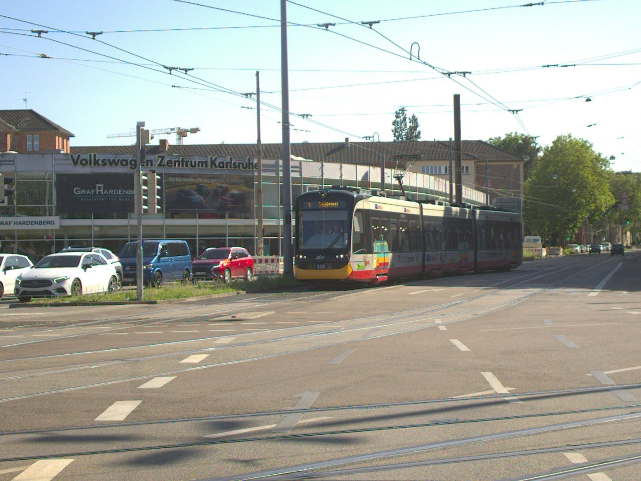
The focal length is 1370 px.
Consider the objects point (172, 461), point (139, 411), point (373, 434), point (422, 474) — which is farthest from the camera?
point (139, 411)

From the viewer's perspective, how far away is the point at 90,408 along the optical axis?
1254 centimetres

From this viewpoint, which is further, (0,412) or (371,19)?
(371,19)

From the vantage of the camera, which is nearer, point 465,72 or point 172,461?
point 172,461

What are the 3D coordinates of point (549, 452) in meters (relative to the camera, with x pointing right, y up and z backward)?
(1.64, -1.51, -9.84)

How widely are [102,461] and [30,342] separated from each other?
12.5 metres

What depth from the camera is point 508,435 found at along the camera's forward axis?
34.6 feet

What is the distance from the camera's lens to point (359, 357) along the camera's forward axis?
17409mm

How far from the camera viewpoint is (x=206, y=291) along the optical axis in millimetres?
39139

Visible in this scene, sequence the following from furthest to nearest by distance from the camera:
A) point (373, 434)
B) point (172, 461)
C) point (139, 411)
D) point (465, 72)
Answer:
point (465, 72) → point (139, 411) → point (373, 434) → point (172, 461)

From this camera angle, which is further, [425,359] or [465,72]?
[465,72]

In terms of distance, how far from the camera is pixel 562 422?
11.2 metres

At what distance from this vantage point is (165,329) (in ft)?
79.9

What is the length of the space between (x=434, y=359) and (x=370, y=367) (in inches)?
45.2

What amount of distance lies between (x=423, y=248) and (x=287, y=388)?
41858 millimetres

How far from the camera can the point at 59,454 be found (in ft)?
32.3

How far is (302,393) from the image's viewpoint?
1359 cm

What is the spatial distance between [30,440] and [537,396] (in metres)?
4.94

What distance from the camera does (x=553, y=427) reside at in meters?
11.0

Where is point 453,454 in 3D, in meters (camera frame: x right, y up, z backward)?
(0.94, -1.50, -9.69)

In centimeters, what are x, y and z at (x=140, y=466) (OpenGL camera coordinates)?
(-120, -149, -916)

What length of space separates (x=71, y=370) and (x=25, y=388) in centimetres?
197

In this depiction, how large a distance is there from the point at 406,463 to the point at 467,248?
5561 cm
